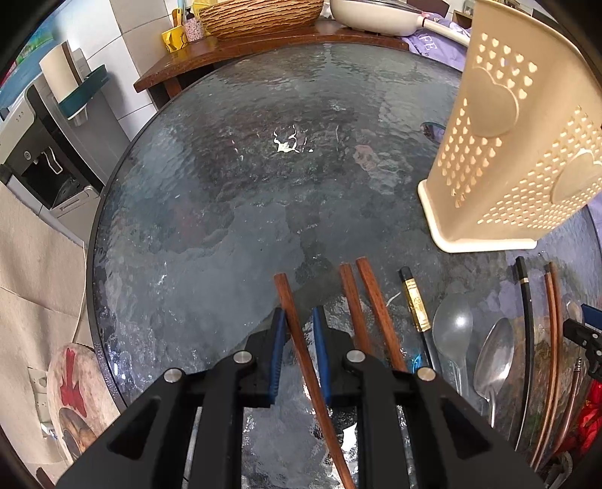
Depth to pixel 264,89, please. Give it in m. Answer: I'd say 0.249 m.
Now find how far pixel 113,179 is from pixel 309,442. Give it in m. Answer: They're about 0.327 m apart.
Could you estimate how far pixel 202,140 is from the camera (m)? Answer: It's 0.209 m away.
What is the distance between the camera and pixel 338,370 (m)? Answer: Roughly 0.071 m from the viewpoint.
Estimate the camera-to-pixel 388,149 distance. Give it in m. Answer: Around 0.185 m.
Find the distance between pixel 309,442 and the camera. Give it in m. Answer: Around 0.101 m.
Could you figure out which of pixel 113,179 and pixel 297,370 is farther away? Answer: I think pixel 113,179.
